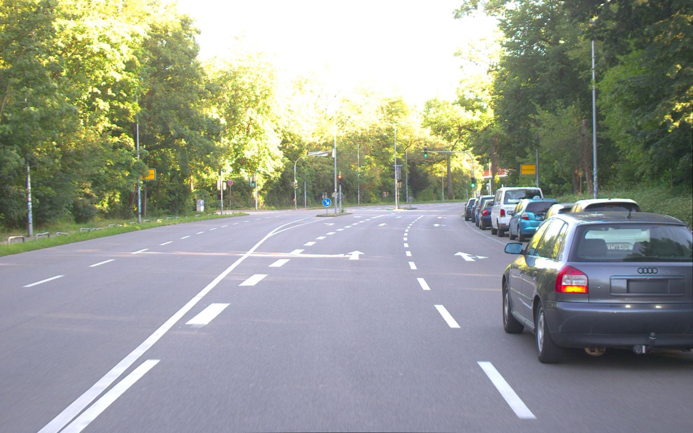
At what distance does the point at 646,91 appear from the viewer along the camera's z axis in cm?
3148

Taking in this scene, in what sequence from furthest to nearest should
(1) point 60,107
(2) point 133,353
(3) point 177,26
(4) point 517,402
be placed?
(3) point 177,26 → (1) point 60,107 → (2) point 133,353 → (4) point 517,402

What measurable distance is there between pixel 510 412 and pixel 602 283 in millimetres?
1920

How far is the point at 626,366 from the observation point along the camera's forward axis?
35.9 ft

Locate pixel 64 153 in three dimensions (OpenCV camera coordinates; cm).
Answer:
(-1178, -246, 5201)

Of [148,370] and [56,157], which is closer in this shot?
[148,370]

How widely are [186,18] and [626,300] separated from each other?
71758mm

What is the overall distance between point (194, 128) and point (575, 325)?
2757 inches

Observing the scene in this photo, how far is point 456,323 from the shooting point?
48.8ft

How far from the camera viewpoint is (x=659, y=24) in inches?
1183

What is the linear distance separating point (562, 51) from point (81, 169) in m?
29.2

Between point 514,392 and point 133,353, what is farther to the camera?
point 133,353

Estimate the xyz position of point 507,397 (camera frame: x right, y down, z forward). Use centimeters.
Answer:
(125, 141, 945)

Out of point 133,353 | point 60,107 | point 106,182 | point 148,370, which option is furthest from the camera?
point 106,182

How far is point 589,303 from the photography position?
10143mm

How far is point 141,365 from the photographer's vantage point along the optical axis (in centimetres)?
1096

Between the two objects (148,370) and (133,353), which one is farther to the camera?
(133,353)

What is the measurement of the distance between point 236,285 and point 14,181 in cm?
3198

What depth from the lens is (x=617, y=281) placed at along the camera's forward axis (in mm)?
10173

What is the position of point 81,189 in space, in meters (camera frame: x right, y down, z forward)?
(-12.53, -1.05, 59.02)

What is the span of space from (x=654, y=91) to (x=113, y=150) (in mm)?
43804

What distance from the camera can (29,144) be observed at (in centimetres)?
4609

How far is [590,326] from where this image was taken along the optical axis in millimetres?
10056
